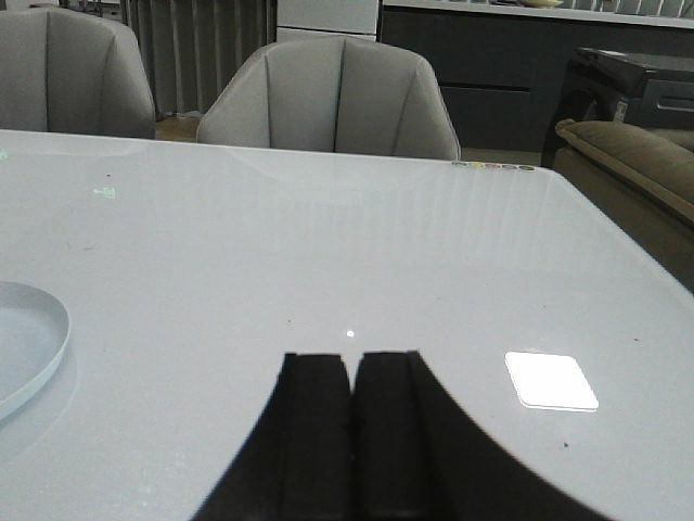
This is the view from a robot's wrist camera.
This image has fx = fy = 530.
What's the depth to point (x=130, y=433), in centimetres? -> around 33.2 cm
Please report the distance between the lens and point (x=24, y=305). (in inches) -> around 17.3 in
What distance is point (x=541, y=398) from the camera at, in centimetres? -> around 39.2 cm
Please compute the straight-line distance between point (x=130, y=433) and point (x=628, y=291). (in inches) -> around 18.9 in
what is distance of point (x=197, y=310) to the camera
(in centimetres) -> around 45.5 cm
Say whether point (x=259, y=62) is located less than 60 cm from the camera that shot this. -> no
